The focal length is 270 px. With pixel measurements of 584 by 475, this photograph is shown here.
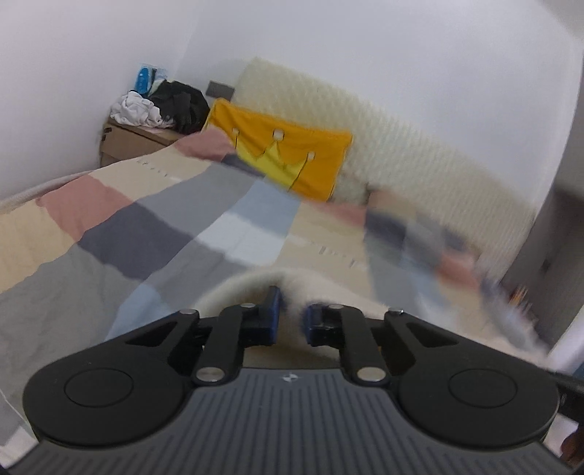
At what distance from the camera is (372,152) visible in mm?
1203

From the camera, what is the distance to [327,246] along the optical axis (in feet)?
2.448

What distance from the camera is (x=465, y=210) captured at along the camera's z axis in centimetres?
118.9

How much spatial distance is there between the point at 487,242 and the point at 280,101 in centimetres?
129.7

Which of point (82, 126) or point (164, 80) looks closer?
point (82, 126)

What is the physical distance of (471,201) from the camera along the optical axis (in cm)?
117.5

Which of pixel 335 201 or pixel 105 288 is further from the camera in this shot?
pixel 335 201

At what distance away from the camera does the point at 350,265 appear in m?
0.692

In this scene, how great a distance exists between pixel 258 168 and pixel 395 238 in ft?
1.831

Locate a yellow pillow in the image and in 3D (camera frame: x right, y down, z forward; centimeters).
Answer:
[281,157], at (-4.7, -29.5, 108.9)

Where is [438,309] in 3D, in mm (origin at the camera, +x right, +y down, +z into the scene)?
(423, 230, 687)

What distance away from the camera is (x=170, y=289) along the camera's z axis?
356mm

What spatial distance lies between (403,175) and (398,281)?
2.194 ft

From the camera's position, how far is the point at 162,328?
0.270ft

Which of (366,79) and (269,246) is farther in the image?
(366,79)

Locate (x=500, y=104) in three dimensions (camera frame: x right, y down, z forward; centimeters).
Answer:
(114.8, -69.3, 105.7)

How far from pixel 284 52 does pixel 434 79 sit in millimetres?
793

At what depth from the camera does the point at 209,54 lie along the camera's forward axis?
50.11 inches
